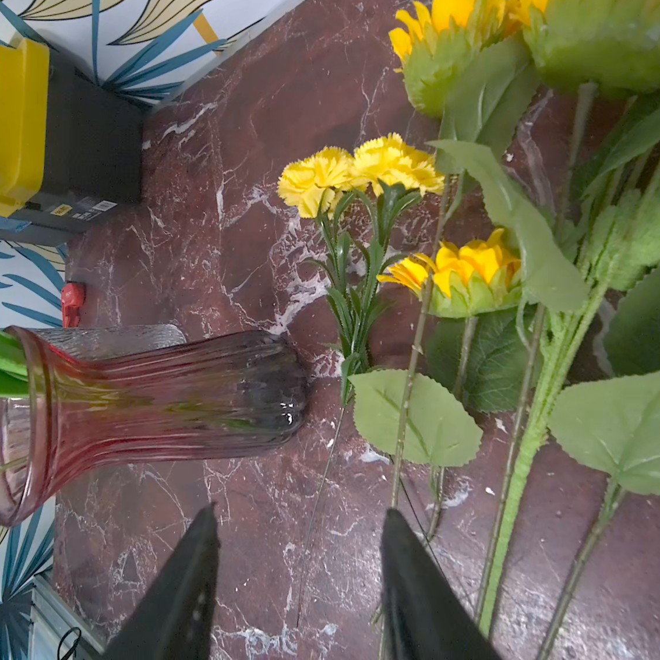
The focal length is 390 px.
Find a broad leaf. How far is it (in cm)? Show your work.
Position in the image: (551, 277)
Opposite edges: (462, 142), (571, 310)
Apparent span = √((571 − 462)² + (310 − 142)²) = 200 px
Physical span ≈ 9.1 cm
Distance from the camera = focal length × physical span ÷ apparent span = 390 × 9.1 ÷ 200 = 17.7 cm
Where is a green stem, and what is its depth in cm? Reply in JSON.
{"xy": [613, 496], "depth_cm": 20.5}
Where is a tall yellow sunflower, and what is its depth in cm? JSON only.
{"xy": [625, 25], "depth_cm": 16.4}
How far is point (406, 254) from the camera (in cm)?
30.5
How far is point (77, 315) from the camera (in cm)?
69.2
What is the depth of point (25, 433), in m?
0.238
